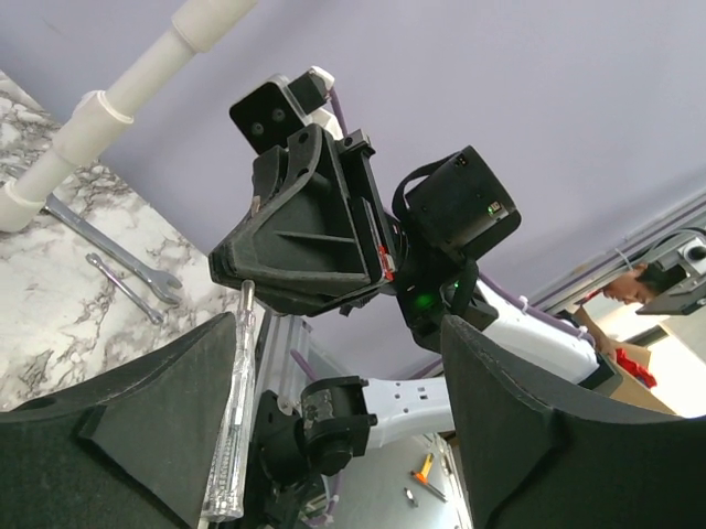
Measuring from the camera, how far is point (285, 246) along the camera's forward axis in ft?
0.642

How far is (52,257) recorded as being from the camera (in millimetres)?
438

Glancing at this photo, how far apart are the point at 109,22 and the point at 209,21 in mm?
312

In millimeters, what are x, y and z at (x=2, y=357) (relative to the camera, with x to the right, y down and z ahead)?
(-285, 71, 345)

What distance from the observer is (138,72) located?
0.342 meters

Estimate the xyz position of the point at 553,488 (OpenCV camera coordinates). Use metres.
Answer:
(0.030, 0.033, 0.065)

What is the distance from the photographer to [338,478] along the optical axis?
0.599m

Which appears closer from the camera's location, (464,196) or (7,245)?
(464,196)

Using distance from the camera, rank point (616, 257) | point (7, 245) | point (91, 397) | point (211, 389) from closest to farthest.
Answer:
1. point (91, 397)
2. point (211, 389)
3. point (7, 245)
4. point (616, 257)

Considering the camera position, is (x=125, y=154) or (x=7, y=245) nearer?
(x=7, y=245)

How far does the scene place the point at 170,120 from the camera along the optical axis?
59.8 centimetres

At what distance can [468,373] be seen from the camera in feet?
0.367

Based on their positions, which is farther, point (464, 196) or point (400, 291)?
point (400, 291)

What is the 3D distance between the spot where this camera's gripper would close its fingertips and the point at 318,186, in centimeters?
10.6

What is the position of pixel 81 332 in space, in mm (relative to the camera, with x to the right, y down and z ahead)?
(-268, 61, 416)

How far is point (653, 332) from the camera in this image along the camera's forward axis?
8.949ft

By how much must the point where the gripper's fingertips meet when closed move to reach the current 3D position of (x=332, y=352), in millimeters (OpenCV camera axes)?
(-39, 138, 678)

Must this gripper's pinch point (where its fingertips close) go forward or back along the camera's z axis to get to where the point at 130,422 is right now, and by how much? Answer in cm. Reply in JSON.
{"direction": "back", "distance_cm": 6.9}

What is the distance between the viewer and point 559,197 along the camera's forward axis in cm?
68.8

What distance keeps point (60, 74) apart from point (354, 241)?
0.566 m

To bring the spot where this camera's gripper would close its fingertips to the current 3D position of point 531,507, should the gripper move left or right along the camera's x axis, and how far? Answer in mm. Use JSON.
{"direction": "right", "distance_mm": 37}

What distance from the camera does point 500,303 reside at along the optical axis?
15.44 inches

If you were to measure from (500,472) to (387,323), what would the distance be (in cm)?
72.0

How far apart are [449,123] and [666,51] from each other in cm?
30.8

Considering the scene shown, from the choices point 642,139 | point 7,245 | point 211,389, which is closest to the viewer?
point 211,389

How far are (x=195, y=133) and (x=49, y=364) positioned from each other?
14.34 inches

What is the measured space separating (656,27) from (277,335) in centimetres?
69.5
